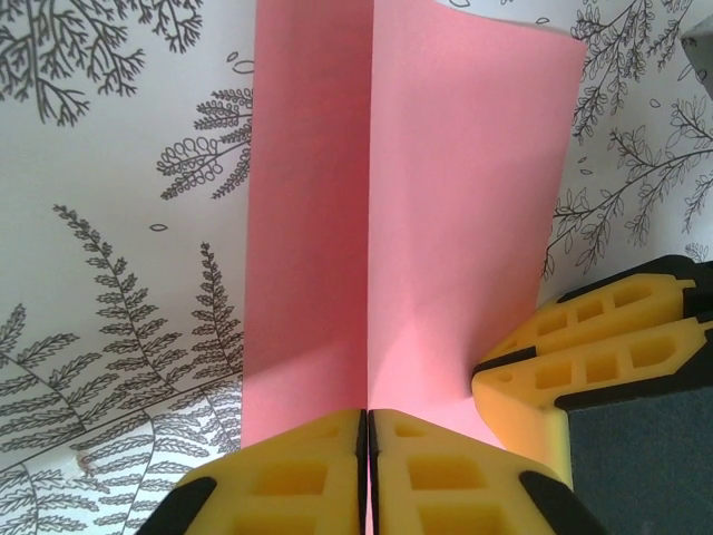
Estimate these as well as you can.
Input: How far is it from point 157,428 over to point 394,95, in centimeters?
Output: 9.7 cm
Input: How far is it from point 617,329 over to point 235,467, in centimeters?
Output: 10.6 cm
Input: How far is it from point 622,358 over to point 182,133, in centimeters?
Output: 11.3 cm
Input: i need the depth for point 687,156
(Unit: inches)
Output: 6.4 in
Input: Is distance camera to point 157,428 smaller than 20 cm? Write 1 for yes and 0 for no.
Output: 1
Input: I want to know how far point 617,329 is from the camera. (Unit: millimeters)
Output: 119 mm
